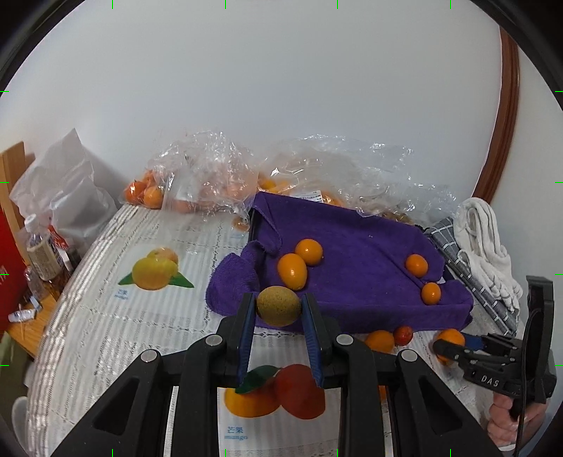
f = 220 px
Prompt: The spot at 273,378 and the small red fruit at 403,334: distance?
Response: Around 14.3 cm.

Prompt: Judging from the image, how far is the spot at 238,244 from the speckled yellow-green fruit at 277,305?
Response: Around 17.8 cm.

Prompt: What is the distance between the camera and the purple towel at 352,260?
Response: Around 29.8 cm.

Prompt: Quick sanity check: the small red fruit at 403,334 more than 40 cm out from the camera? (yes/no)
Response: No.

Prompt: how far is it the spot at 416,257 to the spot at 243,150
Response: Around 33.8 cm.

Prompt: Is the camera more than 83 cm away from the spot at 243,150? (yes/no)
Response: No.

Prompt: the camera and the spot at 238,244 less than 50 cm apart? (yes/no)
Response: Yes.

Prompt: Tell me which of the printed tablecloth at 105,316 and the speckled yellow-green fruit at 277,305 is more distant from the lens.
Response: The printed tablecloth.

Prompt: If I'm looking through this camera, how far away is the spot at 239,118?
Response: Around 36.0 cm.

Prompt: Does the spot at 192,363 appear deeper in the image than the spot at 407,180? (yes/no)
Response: No.

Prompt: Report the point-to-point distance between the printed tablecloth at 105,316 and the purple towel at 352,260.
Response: Around 31.5 cm.

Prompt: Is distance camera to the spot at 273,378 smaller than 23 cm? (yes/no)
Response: Yes.

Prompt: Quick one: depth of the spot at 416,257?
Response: Around 29.4 cm.

